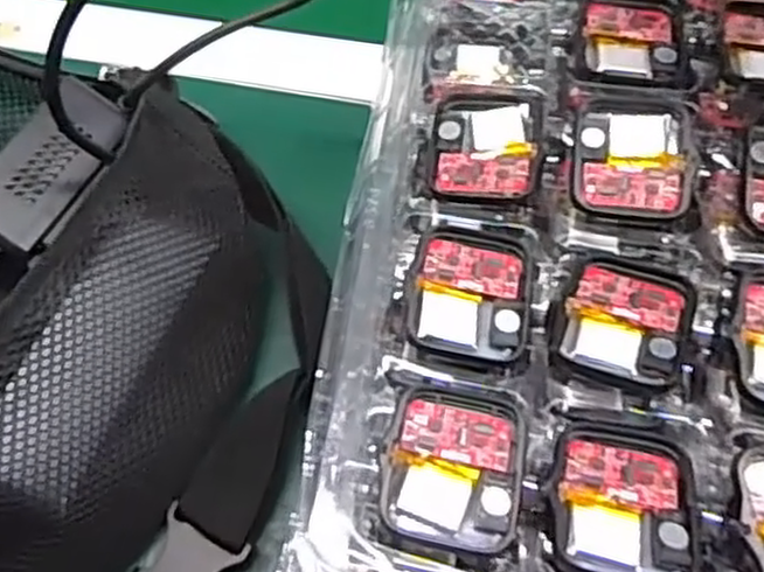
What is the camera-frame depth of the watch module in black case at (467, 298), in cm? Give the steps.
Edges: (470, 236), (470, 363)
Real size across the view: about 4.0 cm
Apparent size = 363 - 236 = 127 px
Focal length: about 850 px
Distance from the camera = focal length * real size / apparent size = 850 * 4.0 / 127 = 26.8 cm
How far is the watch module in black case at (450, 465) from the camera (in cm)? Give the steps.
Edges: (451, 394), (451, 554)
Real size across the view: about 4.5 cm
Apparent size = 554 - 394 = 160 px
Distance from the camera = focal length * real size / apparent size = 850 * 4.5 / 160 = 23.9 cm
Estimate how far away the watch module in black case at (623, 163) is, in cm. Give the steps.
Edges: (571, 161), (690, 161)
Real size across the view: about 4.0 cm
Apparent size = 690 - 571 = 119 px
Distance from the camera = focal length * real size / apparent size = 850 * 4.0 / 119 = 28.6 cm
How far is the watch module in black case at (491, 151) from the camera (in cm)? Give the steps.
Edges: (430, 151), (539, 151)
Real size across the view: about 3.8 cm
Apparent size = 539 - 430 = 109 px
Distance from the camera = focal length * real size / apparent size = 850 * 3.8 / 109 = 29.6 cm
